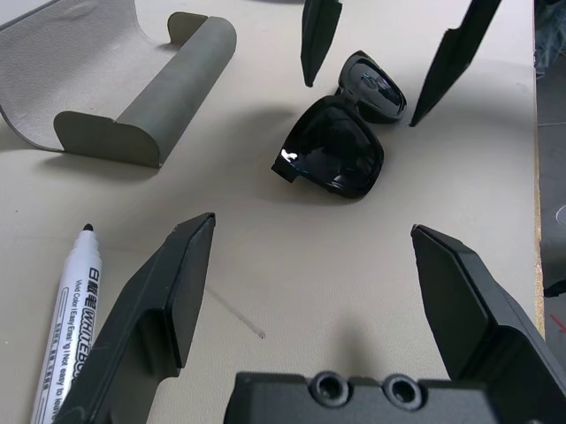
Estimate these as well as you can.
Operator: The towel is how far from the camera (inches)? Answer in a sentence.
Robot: No towel in view, so I can't say.
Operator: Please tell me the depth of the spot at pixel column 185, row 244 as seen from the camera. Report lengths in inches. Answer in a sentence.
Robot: Its depth is about 4.0 in.
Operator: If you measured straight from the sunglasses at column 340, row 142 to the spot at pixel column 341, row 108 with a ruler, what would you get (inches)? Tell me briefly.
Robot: Roughly 0.9 in in a straight line.
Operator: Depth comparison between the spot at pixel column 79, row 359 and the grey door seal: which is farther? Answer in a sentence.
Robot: I don't see the grey door seal anywhere in the frame.
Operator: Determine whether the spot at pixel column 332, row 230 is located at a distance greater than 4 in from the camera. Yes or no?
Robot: yes
